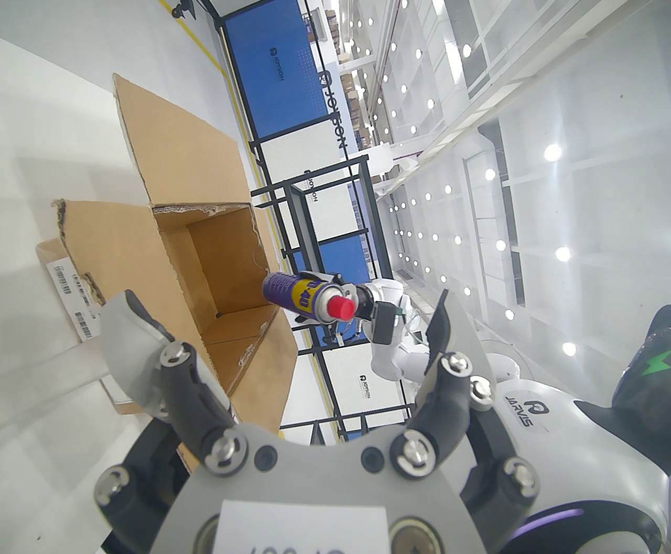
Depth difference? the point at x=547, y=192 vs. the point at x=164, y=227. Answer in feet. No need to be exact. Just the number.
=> 11
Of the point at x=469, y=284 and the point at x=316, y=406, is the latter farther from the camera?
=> No.
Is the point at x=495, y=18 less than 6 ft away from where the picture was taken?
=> No.
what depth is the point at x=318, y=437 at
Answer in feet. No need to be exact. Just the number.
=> 5
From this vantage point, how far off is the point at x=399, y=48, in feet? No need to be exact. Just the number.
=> 15
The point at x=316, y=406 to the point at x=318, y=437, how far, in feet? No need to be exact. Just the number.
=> 6
